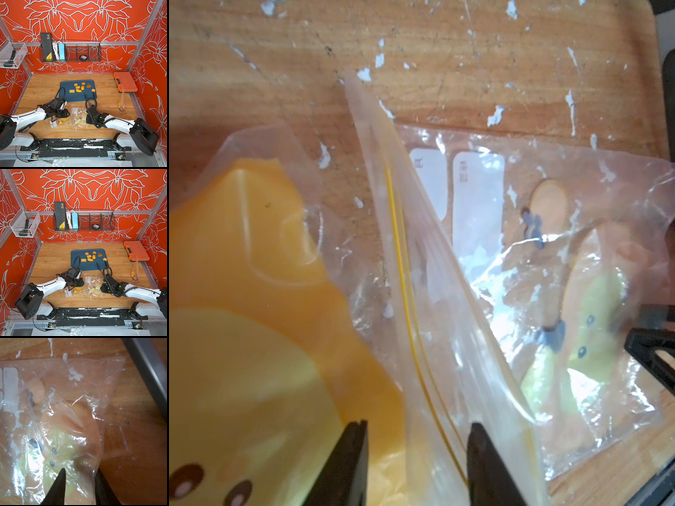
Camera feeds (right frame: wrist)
wrist view, fingers at the resealable bag at x=496, y=265, up or down?
up
How far does the hand have to reach forward to get level with the resealable bag at x=496, y=265, in m? Number only.
0.068
Tell me whether the resealable bag at x=496, y=265 is left or right of the end effector.
right
